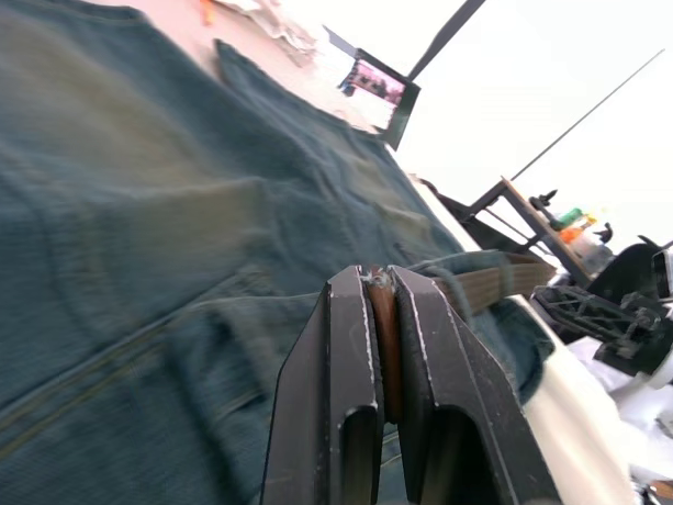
Operator: For this image, determine the depth of the point at (33,290).
Robot: 13.2 cm
Operator: Give the depth of the point at (302,11) relative to the camera.
Robot: 62.3 cm
Operator: Which one is closer up, the point at (237,300) or the point at (368,467)?
Robot: the point at (368,467)
Operator: I want to know how far the point at (180,470) is from the point at (33,290).
Robot: 7.0 cm
Operator: Please tell me the depth of the point at (99,480) as seen from the camera.
Robot: 10.8 cm
